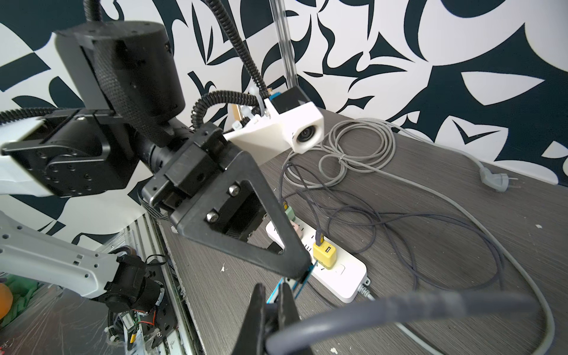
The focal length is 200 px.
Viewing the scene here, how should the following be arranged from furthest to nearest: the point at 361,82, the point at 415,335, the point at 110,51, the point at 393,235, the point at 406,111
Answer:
1. the point at 361,82
2. the point at 406,111
3. the point at 393,235
4. the point at 415,335
5. the point at 110,51

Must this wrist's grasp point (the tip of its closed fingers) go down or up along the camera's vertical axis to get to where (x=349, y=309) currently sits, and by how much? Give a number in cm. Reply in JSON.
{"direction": "up", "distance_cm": 1.9}

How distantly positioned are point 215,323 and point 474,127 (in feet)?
2.33

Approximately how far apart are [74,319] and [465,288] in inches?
35.04

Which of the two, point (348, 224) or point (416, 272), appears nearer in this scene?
point (416, 272)

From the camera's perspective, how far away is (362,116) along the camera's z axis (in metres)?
0.68

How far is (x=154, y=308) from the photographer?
46.0 cm

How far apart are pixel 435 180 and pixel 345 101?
375 millimetres

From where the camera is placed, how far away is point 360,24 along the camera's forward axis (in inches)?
20.45

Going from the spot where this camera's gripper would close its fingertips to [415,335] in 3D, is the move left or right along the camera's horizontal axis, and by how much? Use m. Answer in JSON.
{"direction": "right", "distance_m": 0.226}

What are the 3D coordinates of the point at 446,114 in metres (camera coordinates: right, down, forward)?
(0.424, -0.149, 0.485)

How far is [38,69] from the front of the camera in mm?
424

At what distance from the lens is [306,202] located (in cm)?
53.5

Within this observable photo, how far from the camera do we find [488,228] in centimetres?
37.1

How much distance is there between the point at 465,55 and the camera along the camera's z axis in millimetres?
404

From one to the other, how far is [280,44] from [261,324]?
84.6cm

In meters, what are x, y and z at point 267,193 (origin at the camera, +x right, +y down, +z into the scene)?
(-0.004, 0.009, 0.130)

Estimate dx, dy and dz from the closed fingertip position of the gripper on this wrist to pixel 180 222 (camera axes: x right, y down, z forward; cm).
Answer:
(-6.1, -2.5, 3.3)

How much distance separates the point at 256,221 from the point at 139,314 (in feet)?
1.59

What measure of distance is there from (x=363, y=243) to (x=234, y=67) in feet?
2.09

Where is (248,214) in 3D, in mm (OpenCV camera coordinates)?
(-19, 25, 149)

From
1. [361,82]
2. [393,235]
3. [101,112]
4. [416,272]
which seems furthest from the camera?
[361,82]

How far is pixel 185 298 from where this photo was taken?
1.601 feet

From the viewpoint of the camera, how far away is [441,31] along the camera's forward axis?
411 millimetres

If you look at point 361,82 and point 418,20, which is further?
point 361,82

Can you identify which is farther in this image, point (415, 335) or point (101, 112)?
point (415, 335)

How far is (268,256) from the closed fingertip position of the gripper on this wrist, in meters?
0.03
